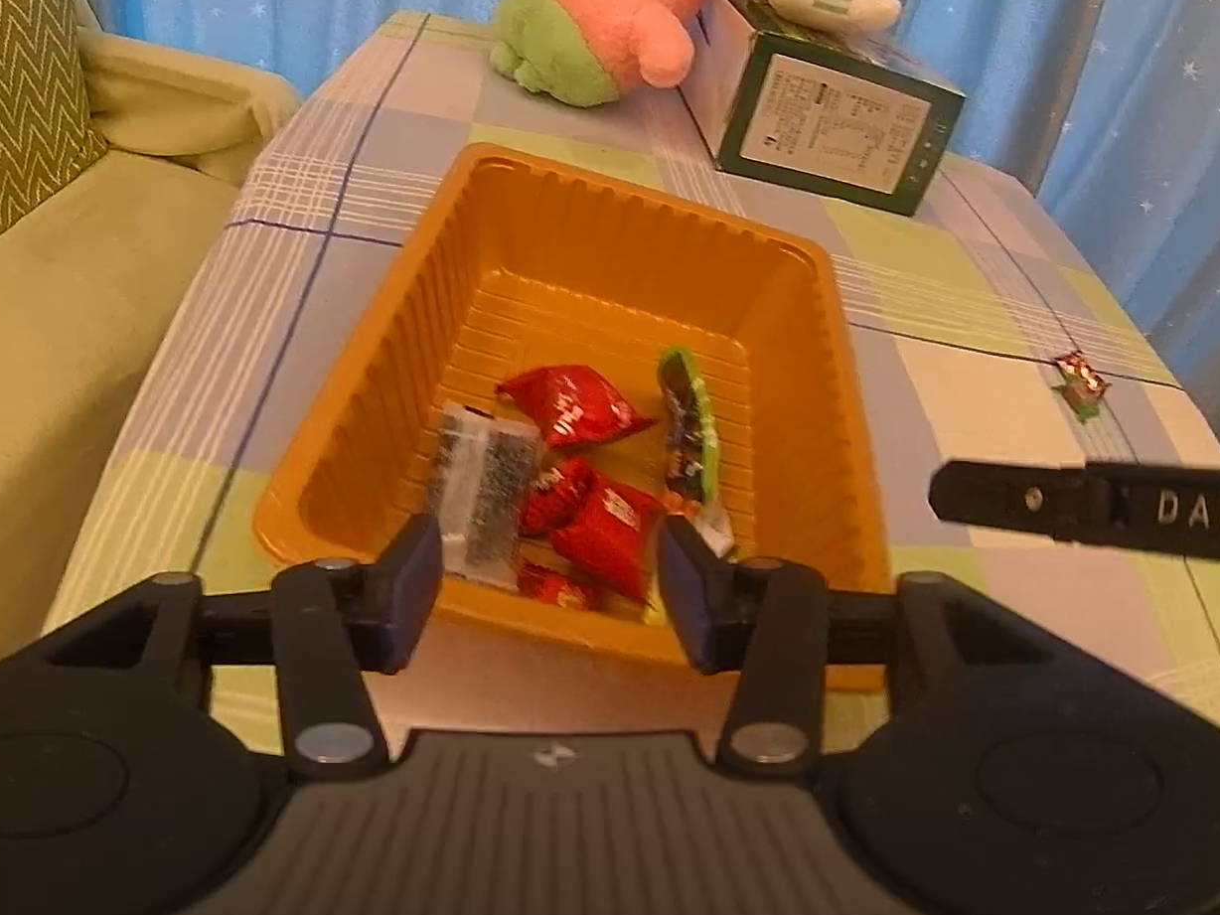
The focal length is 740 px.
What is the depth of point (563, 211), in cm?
40.2
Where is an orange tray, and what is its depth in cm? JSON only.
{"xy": [531, 261], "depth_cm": 41.8}
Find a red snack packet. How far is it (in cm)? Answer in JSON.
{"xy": [569, 400], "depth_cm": 31.3}
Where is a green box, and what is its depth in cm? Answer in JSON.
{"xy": [790, 104], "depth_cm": 54.7}
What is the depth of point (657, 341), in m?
0.411
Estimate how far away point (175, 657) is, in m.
0.072
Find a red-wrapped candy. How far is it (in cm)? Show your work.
Location: (563, 486)
Edges: (529, 536), (581, 457)
Apparent span = sqrt((581 - 529)^2 + (536 - 457)^2) = 95 px
Real span ≈ 3.7 cm
Distance = focal length * real span / apparent span = 740 * 3.7 / 95 = 28.8 cm
